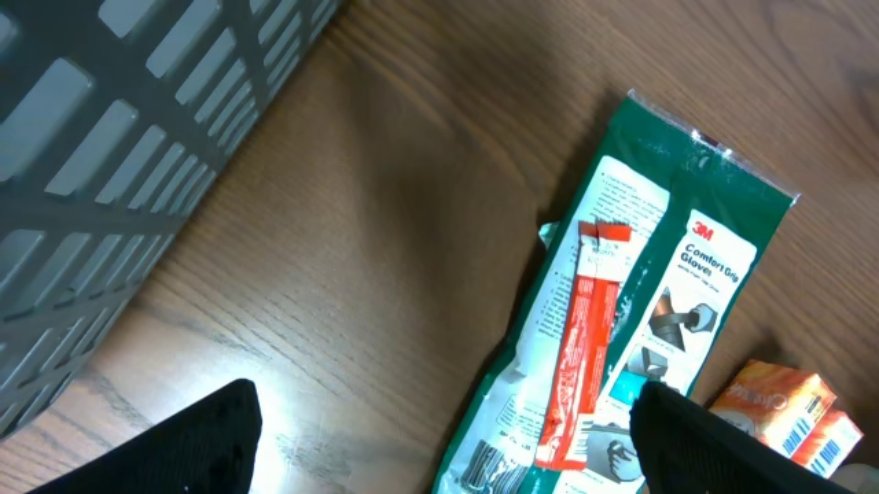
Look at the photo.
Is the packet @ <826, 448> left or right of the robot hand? right
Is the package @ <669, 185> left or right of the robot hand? right
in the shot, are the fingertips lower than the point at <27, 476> no
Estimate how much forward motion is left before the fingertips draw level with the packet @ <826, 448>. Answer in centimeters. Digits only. 12.9
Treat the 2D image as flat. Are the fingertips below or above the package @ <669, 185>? below
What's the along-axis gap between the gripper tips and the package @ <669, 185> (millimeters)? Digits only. 194
